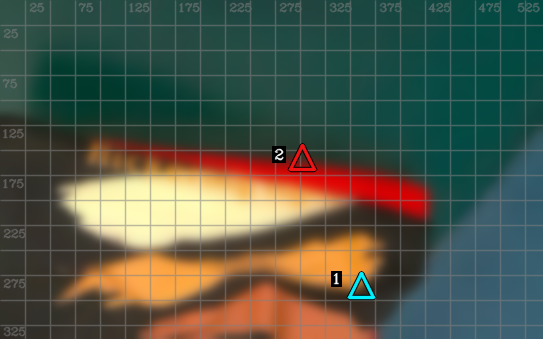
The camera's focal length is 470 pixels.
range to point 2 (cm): 28.0
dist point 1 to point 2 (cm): 7.1
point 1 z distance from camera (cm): 26.1
